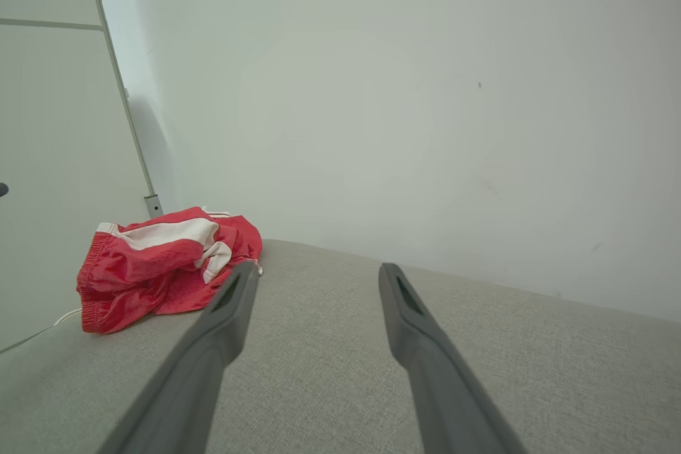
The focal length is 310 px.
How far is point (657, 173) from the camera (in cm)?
38.0
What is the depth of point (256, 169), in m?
0.841
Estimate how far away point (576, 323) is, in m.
0.293
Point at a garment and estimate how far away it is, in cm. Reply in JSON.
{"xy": [161, 265], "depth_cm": 35.1}
